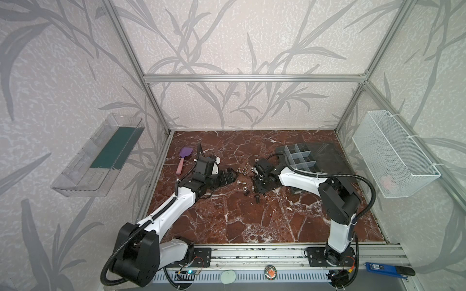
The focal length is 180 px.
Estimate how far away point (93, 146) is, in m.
0.67
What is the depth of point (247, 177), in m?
1.00
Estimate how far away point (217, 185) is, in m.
0.75
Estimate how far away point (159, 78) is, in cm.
95.6
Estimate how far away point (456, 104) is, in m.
0.58
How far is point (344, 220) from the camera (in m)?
0.50
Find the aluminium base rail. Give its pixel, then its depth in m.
(250, 264), 0.738 m
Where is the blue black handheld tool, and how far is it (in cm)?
(395, 271), 68.5 cm
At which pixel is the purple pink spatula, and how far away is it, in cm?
(184, 152), 110.1 cm
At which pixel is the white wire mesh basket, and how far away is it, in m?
(403, 166), 0.625 m
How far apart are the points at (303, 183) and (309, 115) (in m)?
0.74
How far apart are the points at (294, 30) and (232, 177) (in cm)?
72.0
